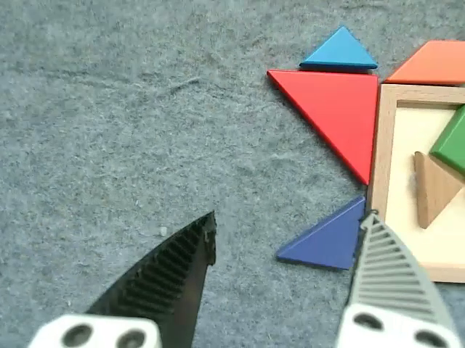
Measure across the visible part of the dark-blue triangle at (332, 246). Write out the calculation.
Physical span ≈ 3.4 cm
Opposite edges: (317, 223), (347, 269)
Apparent span = √((347 - 317)² + (269 - 223)²) = 55 px
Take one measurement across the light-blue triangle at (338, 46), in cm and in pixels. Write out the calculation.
Physical span ≈ 2.3 cm
Opposite edges: (338, 66), (339, 28)
Apparent span = √((339 - 338)² + (66 - 28)²) = 38 px
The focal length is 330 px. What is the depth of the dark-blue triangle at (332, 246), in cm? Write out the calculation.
Depth = focal length × physical span / apparent span = 330 × 3.4 / 55 = 20.4 cm
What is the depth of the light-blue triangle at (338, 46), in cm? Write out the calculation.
Depth = focal length × physical span / apparent span = 330 × 2.3 / 38 = 20.0 cm
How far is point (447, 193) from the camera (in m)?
0.204
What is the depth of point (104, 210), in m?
0.220
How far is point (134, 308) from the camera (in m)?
0.082
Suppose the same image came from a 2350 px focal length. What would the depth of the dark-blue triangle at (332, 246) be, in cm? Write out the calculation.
Depth = focal length × physical span / apparent span = 2350 × 3.4 / 55 = 145.3 cm
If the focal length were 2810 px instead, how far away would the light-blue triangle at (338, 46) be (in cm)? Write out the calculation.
Depth = focal length × physical span / apparent span = 2810 × 2.3 / 38 = 170.1 cm
